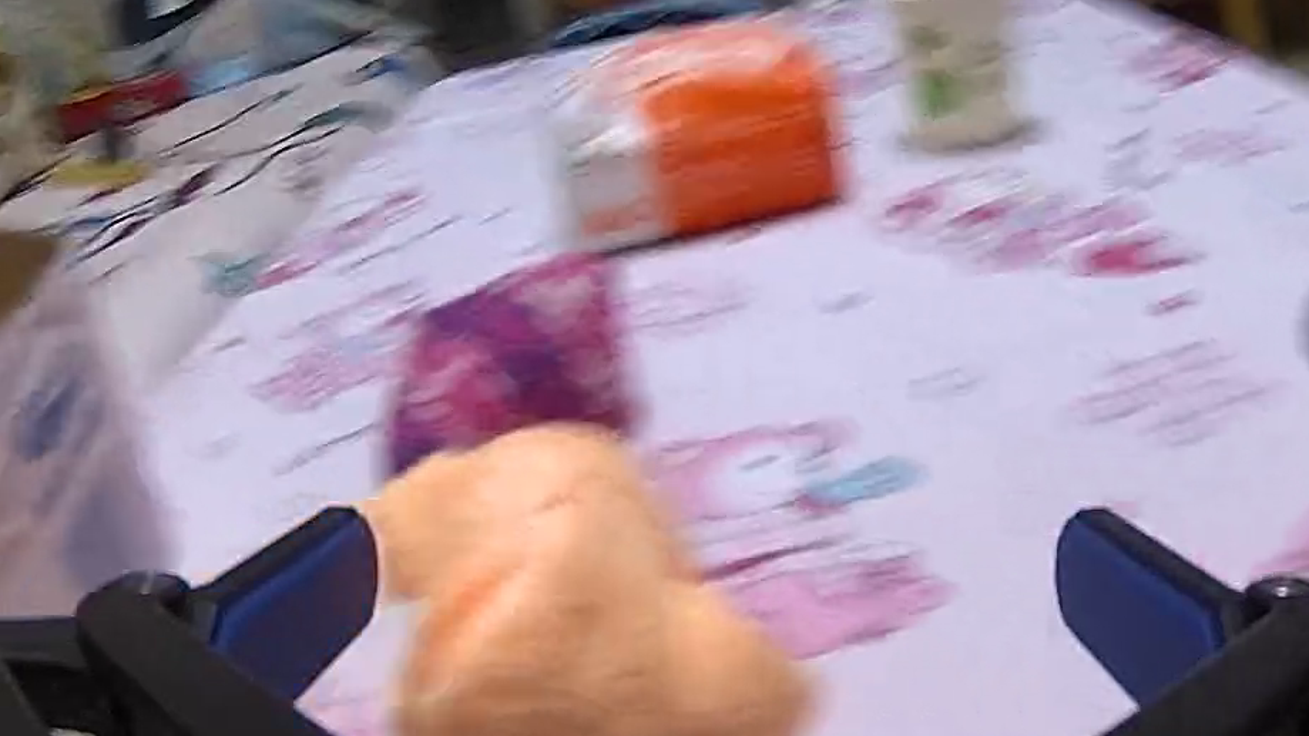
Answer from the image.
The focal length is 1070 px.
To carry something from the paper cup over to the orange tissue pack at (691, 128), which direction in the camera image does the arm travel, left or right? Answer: Left
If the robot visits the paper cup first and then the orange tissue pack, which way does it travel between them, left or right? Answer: Left
